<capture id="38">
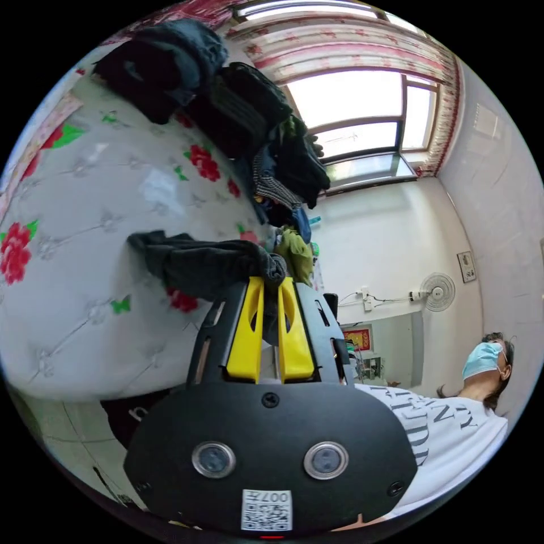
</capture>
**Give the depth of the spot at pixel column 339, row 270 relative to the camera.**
7.2 feet.

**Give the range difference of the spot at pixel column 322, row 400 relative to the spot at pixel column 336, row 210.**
-7.1 feet.

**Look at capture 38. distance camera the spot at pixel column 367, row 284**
6.5 feet.

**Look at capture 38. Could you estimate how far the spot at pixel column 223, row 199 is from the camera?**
1.6 feet.

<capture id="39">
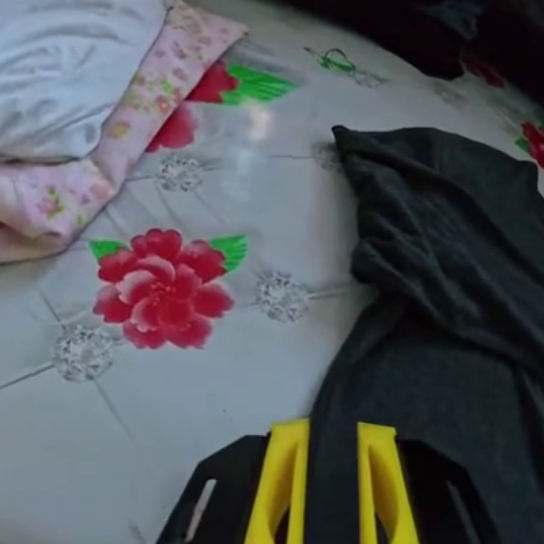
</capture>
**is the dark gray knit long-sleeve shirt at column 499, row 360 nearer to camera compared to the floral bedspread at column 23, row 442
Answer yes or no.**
No.

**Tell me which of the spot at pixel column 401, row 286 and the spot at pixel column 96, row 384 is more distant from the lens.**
The spot at pixel column 401, row 286.

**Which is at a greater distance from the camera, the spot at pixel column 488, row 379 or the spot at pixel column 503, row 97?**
The spot at pixel column 503, row 97.

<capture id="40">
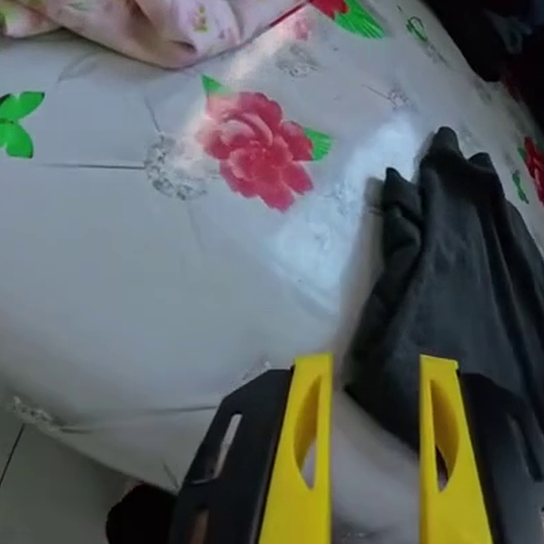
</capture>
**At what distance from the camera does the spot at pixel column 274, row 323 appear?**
0.7 feet.

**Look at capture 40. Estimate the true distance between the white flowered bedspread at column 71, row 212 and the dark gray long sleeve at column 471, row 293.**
0.9 feet.

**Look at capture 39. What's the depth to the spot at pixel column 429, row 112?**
1.3 feet.

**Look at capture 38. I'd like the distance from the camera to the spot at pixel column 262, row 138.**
1.5 feet.

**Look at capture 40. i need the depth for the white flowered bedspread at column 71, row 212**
0.5 feet.

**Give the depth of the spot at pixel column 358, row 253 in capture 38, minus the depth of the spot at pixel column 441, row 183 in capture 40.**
5.7 feet.

